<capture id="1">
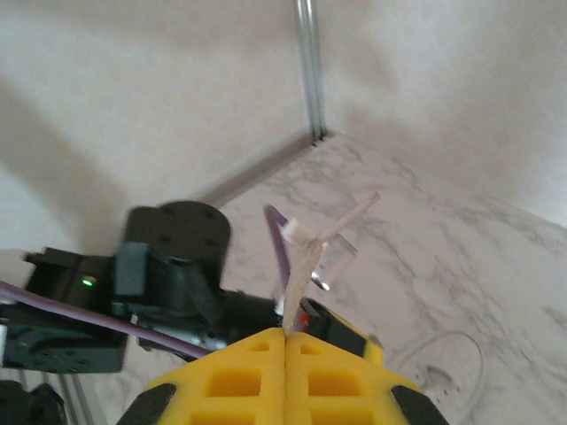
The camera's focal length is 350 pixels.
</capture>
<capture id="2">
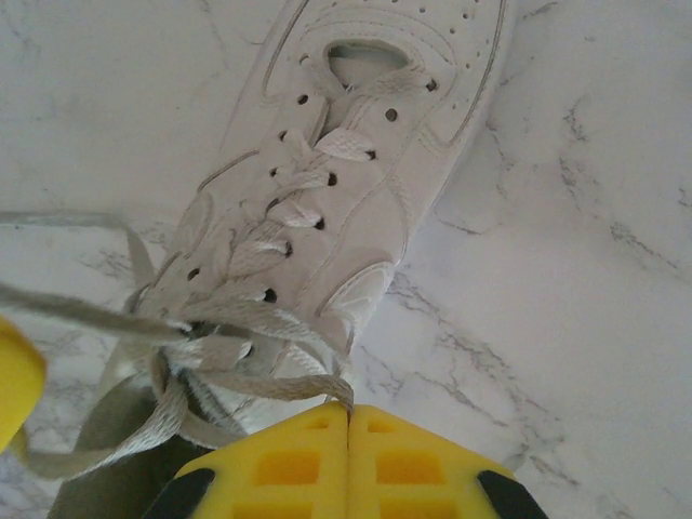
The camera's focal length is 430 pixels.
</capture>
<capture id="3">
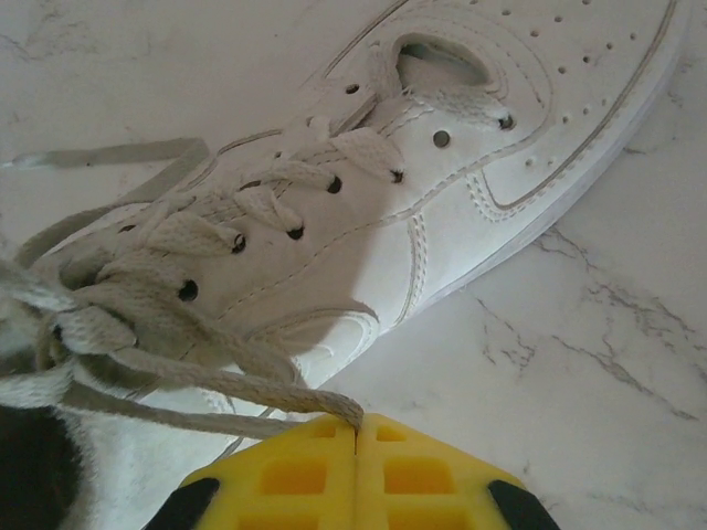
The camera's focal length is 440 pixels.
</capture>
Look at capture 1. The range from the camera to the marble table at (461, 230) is sixty centimetres.
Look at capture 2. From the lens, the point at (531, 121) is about eighteen centimetres away.
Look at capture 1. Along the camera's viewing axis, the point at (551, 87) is forty-seven centimetres out.
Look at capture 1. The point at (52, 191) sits fifty-nine centimetres from the camera.
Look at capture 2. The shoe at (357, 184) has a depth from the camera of twelve centimetres.
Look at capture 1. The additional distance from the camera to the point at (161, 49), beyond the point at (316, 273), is thirty-three centimetres.
